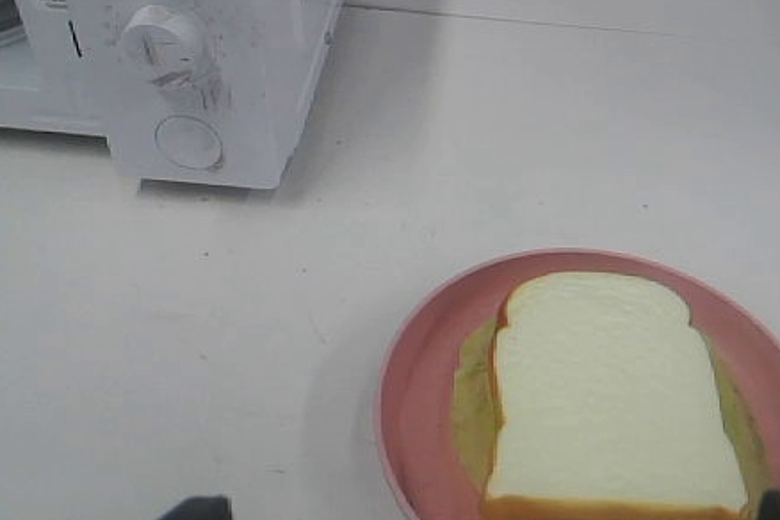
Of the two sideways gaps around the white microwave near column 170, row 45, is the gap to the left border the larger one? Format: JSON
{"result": "no"}
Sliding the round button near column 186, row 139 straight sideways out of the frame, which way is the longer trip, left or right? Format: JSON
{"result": "right"}
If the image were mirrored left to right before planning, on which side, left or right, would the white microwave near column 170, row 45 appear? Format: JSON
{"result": "right"}
